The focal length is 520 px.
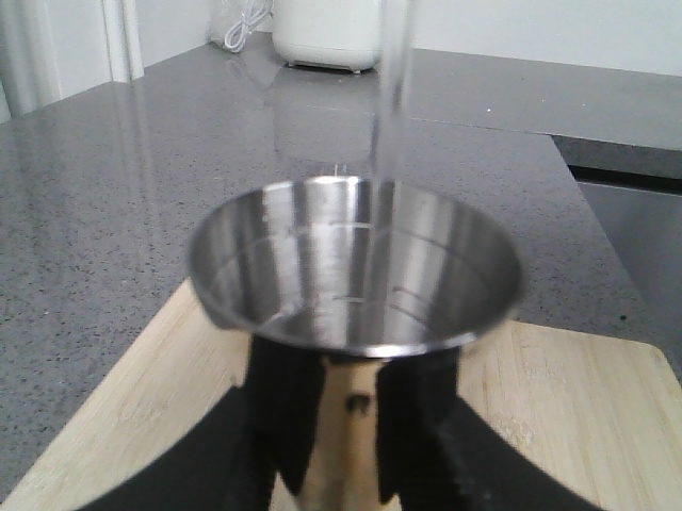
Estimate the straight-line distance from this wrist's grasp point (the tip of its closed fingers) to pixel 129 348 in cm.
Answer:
18.4

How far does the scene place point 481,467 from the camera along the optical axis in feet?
0.233

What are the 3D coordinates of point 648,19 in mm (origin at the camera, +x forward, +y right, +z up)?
(1174, 679, 475)

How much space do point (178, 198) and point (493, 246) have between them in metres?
0.413

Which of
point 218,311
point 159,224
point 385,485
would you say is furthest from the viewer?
point 159,224

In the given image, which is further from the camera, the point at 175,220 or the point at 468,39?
the point at 468,39

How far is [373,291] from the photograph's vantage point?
3.80 inches

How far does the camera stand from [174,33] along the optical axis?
94.2 cm

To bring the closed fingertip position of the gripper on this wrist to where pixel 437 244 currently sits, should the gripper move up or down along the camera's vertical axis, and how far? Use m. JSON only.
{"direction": "up", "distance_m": 0.031}

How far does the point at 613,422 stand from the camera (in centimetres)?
24.7

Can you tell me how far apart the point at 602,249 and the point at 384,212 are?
15.99 inches

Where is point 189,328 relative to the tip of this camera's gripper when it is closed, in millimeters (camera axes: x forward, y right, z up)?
(164, -81, -17)

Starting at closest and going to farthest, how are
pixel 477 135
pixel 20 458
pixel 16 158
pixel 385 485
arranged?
pixel 385 485 < pixel 20 458 < pixel 16 158 < pixel 477 135

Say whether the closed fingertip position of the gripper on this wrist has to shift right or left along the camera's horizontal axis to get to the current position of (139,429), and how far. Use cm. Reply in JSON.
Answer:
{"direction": "left", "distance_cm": 8.4}

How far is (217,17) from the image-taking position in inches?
41.94

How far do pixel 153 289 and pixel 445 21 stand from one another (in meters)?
1.089

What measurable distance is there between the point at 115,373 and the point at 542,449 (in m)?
0.196

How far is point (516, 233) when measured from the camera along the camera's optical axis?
1.481ft

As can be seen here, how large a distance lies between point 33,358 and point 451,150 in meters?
0.489

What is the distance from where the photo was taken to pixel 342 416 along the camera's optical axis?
0.064 metres

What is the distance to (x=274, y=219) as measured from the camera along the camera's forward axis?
8.9 cm

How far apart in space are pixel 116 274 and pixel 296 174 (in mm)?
222

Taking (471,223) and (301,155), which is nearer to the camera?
(471,223)

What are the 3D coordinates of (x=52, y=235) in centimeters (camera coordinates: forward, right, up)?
(38.5, -21.0, -0.1)

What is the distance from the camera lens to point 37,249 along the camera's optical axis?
36.8 centimetres

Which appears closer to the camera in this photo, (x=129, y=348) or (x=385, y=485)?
(x=385, y=485)

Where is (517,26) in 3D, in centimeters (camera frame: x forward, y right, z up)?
(120.9, 40.1, 47.5)
